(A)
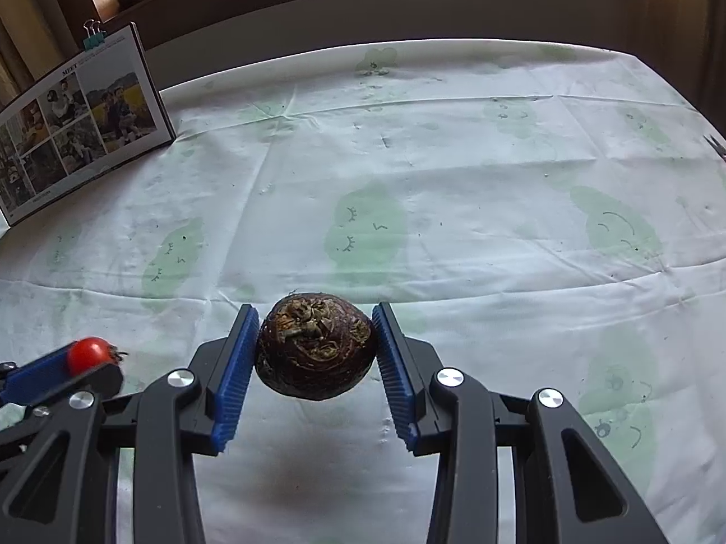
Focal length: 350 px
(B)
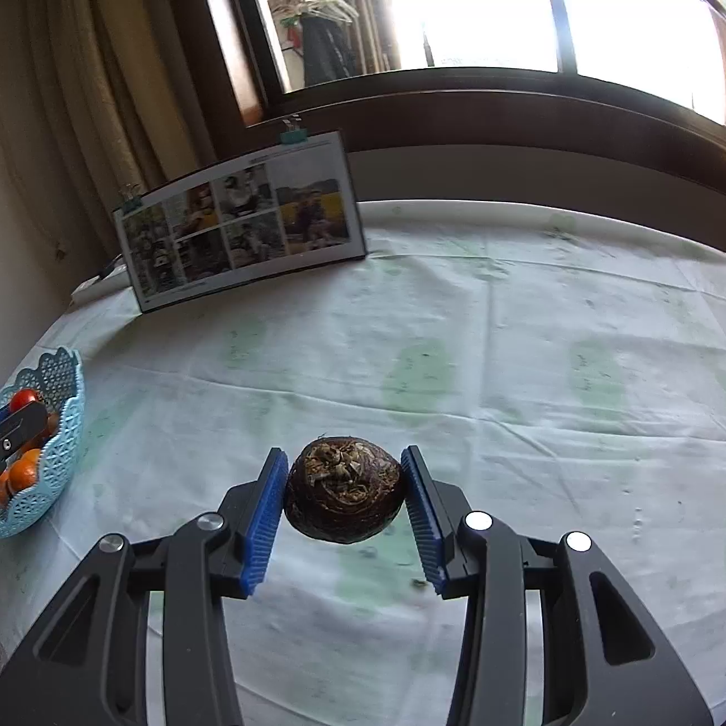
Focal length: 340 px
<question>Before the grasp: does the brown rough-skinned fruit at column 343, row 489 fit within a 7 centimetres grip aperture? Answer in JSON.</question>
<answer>{"result": true}</answer>
